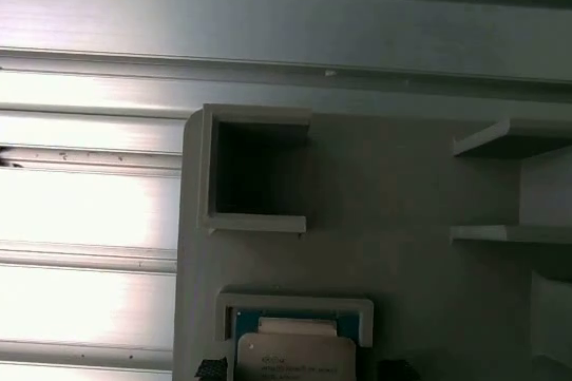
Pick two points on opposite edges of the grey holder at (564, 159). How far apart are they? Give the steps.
Physical span ≈ 3.8 cm
Opposite edges: (530, 242), (535, 121)
Apparent span = √((535 − 530)² + (242 − 121)²) = 121 px
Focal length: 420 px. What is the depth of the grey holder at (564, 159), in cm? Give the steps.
Depth = focal length × physical span / apparent span = 420 × 3.8 / 121 = 13.2 cm
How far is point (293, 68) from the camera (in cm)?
17.2
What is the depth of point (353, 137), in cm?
16.6
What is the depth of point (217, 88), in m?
0.172
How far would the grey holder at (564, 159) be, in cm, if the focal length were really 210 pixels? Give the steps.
Depth = focal length × physical span / apparent span = 210 × 3.8 / 121 = 6.6 cm
